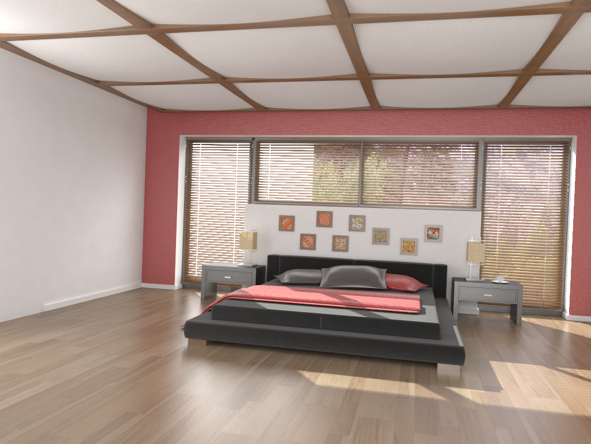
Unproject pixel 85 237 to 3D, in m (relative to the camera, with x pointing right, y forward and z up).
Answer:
(-2.40, 5.85, -0.17)

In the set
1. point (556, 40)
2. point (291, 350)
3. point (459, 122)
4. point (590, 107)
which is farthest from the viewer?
point (459, 122)

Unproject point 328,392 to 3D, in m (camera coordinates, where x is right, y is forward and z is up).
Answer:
(0.20, 3.16, -1.05)

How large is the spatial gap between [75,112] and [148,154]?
5.03ft

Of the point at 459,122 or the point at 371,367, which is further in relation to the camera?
the point at 459,122

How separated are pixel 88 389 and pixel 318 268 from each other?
3.53 metres

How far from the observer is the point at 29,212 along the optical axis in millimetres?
4986

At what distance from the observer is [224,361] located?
3746 mm

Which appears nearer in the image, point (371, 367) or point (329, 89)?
point (371, 367)

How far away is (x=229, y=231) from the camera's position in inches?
275

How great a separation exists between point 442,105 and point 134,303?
162 inches

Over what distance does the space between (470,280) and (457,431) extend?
3.27 meters

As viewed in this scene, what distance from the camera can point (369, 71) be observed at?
4577mm

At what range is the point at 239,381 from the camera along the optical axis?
330 cm

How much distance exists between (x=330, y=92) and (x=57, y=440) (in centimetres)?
396

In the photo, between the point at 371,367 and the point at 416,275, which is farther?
the point at 416,275

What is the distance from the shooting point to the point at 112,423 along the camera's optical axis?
2594 mm

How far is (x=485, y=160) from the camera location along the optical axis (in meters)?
6.21

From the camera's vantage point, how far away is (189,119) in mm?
6907

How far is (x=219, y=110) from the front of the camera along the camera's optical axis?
6487mm

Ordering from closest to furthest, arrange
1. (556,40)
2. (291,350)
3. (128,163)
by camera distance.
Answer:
(556,40) < (291,350) < (128,163)

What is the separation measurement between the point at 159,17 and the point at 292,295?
8.22 ft

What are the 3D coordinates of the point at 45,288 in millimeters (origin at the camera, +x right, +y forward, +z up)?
(-2564, 5246, -683)
